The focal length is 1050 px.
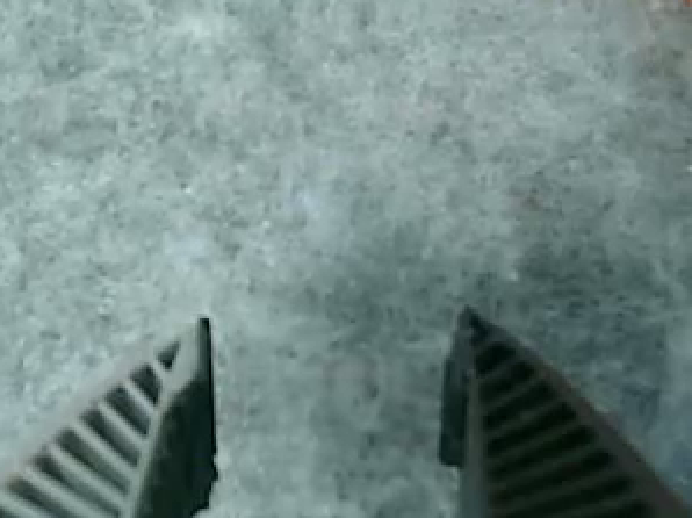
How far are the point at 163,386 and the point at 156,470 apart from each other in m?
0.014

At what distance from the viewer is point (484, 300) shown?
14.8 cm

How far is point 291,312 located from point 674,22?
0.222 ft

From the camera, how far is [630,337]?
0.469ft

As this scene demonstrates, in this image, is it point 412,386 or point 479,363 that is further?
point 412,386

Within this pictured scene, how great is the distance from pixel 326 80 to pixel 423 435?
5.4 cm

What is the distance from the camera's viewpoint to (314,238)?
0.154m

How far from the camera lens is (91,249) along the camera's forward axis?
6.35 inches

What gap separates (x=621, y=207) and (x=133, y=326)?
73 mm

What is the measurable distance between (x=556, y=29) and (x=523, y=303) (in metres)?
0.040

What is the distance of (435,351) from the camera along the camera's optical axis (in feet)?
0.486

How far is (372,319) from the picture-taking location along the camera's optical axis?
0.150 meters

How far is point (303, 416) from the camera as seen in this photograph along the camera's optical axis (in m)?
0.151

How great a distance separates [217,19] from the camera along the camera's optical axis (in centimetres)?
16.2

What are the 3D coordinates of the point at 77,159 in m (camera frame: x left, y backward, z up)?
(0.042, -0.164, 0.016)

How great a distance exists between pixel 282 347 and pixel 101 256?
0.107 ft

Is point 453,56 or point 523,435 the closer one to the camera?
point 523,435

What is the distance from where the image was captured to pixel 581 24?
0.491 feet

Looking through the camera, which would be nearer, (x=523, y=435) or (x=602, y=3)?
(x=523, y=435)

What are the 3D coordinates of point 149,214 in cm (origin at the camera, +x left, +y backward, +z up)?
(3.0, -16.0, 0.7)

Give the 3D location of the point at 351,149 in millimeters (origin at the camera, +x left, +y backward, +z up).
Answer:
(-1, -154, 16)
